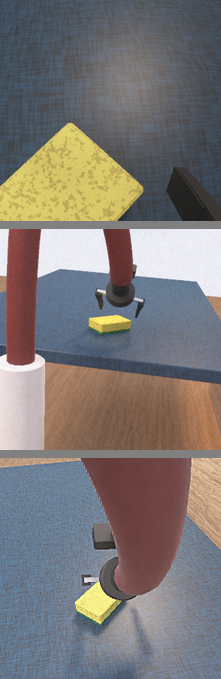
- How much distance separates the camera from the spot at pixel (137, 36)? Use cm.
- The camera is 22.0 cm from the spot at pixel (137, 36).
- How far off is the spot at pixel (38, 158) from whoever took this picture? Use cm.
- The spot at pixel (38, 158) sits about 12.1 cm away.
- How far away does the sponge at (53, 210) sit from the point where this was shot? Use cm.
- Depth: 10.8 cm.
- What distance is there between the spot at pixel (34, 145) and the sponge at (53, 210)? Use cm.
- Estimated: 6.2 cm.
- Estimate the distance that separates the spot at pixel (212, 163) and the spot at pixel (146, 163). Use cm.
- My estimate is 5.8 cm.
